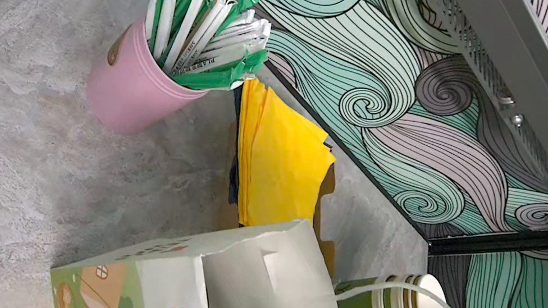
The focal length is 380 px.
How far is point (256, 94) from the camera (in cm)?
54.6
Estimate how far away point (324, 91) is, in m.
0.799
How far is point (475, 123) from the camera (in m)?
0.729
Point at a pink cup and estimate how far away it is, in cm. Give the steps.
Position in the image: (132, 93)
Opposite edges: (108, 56), (163, 117)
Apparent size = sqrt((163 - 108)**2 + (117 - 56)**2) = 82 px
Actual size ~ 8.9 cm
Distance from the camera = focal length * actual size / apparent size = 380 * 8.9 / 82 = 41.2 cm
